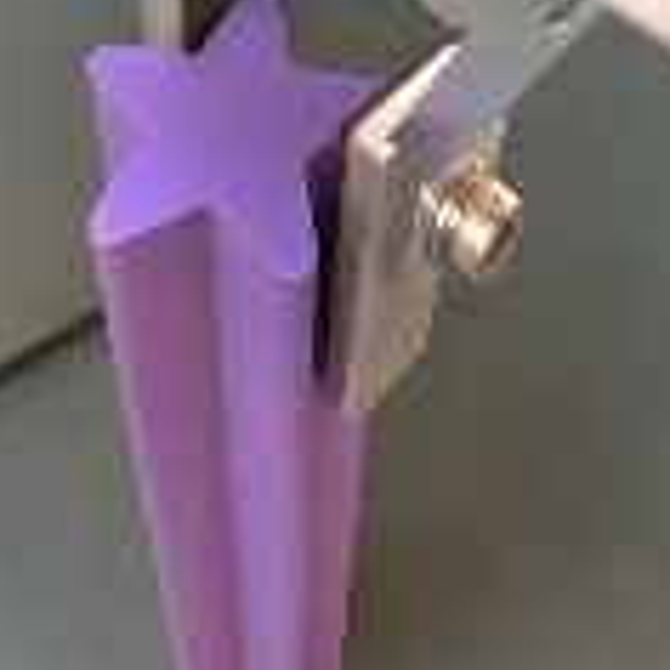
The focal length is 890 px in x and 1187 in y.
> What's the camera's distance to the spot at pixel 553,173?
10.0 inches or so.
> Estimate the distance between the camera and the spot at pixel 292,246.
I'd estimate 4.7 inches.
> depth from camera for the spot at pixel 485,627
About 9.4 inches.
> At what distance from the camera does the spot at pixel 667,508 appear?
Looks like 8.8 inches.
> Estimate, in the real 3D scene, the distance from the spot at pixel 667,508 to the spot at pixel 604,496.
roughly 0.6 inches
